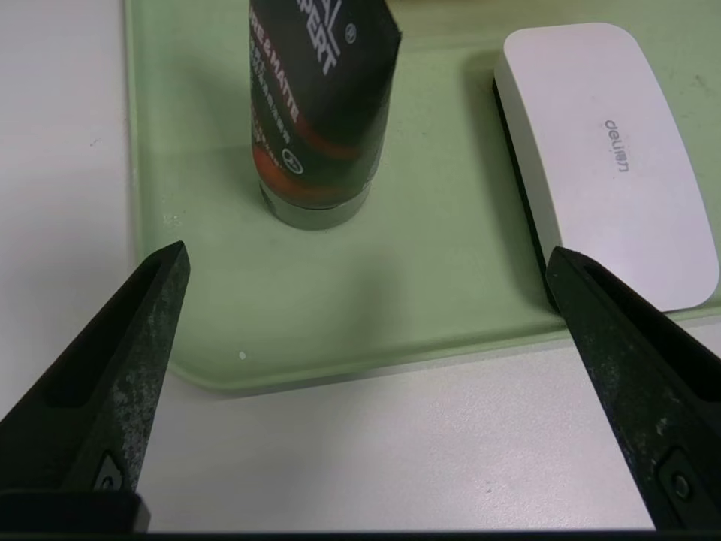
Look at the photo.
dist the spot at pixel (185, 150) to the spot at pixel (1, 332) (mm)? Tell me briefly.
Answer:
Approximately 105 millimeters.
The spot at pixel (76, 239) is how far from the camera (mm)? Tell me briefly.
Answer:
Close to 196 millimeters.
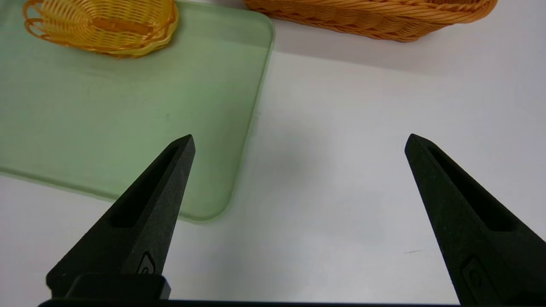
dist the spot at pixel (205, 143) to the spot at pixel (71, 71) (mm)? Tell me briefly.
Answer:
Approximately 211 millimeters.
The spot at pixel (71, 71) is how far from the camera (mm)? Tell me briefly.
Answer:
Close to 359 millimeters.
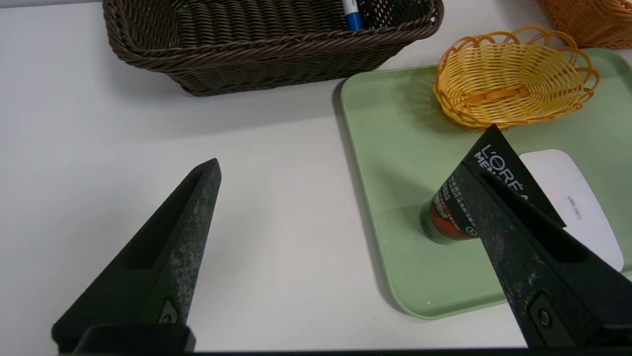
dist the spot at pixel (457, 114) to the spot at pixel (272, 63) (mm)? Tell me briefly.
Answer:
Approximately 188 millimeters.
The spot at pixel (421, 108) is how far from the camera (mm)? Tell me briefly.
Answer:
Close to 372 millimeters.
